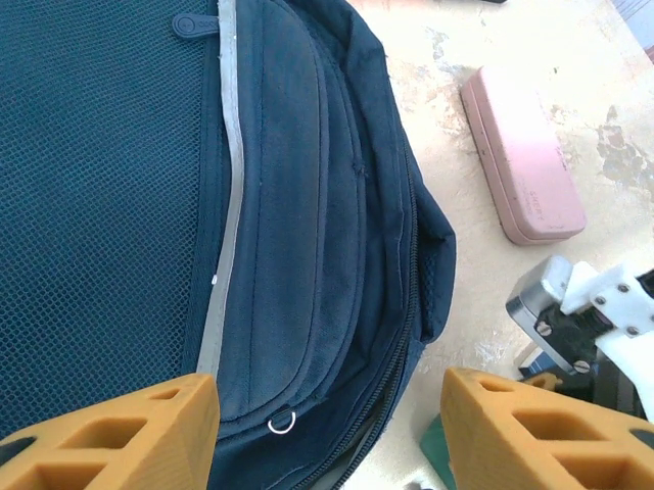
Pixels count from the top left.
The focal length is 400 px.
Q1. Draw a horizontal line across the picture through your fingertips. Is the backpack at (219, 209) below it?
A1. no

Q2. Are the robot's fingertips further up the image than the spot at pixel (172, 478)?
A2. yes

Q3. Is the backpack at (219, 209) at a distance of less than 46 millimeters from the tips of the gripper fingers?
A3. no

